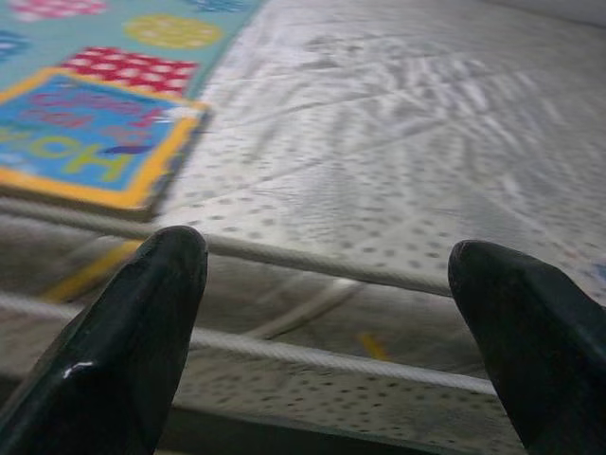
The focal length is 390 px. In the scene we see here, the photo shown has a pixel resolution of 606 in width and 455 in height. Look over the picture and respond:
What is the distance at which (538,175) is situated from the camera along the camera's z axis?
430 mm

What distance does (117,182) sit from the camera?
28.2cm

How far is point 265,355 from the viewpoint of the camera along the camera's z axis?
28.9cm

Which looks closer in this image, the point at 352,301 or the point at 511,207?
the point at 352,301

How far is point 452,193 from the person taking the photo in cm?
37.2

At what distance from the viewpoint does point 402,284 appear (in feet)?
0.908

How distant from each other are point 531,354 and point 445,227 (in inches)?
10.82

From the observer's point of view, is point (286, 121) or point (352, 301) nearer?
point (352, 301)

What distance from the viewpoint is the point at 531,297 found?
68 mm

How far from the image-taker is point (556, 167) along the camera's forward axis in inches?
17.89

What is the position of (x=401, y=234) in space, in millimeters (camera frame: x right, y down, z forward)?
(77, 5, 313)

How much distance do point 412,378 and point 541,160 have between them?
1.079 ft

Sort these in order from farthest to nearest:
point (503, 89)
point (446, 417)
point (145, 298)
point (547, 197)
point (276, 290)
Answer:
point (503, 89)
point (547, 197)
point (446, 417)
point (276, 290)
point (145, 298)

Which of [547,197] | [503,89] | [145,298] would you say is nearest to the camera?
[145,298]

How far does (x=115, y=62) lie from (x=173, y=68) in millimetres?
65

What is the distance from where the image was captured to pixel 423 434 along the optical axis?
0.360m

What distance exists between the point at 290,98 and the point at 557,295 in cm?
44.1

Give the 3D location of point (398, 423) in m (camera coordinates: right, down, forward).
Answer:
(0.083, 0.177, 0.349)

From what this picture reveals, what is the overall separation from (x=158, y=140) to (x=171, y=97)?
3.68 inches

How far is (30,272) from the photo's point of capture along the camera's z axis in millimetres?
267

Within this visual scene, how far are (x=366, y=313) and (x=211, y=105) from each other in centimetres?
28.5

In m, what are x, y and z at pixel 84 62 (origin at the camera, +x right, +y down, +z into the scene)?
(-0.250, -0.187, 0.433)

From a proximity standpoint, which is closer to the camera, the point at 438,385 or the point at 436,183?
the point at 438,385
